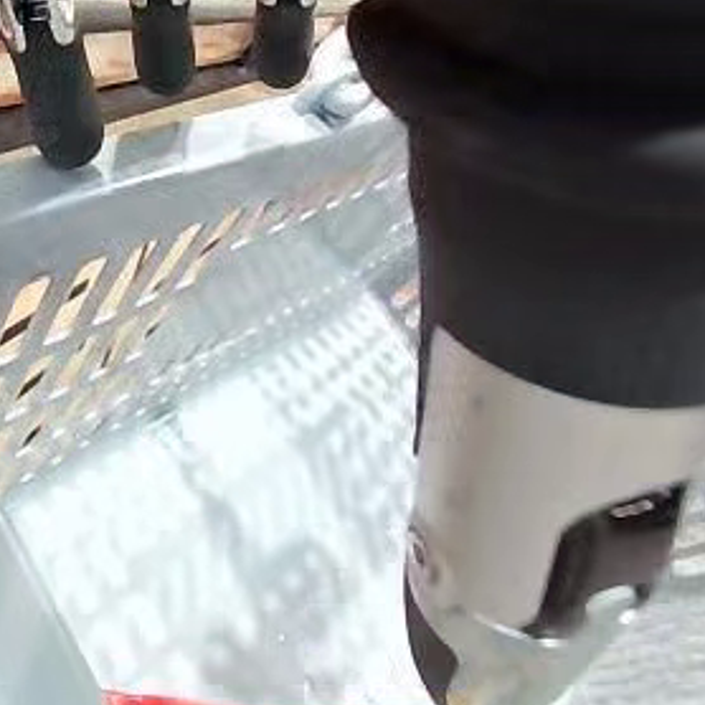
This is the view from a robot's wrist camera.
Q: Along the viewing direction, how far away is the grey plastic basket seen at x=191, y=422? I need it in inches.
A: about 13.5in
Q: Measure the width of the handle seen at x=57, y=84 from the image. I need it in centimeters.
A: about 1.3cm
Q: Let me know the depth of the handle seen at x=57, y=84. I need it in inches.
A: about 5.7in
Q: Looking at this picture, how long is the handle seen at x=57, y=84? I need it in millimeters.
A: about 29mm
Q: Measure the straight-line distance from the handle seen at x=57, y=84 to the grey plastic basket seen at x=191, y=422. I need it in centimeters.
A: about 22.6cm
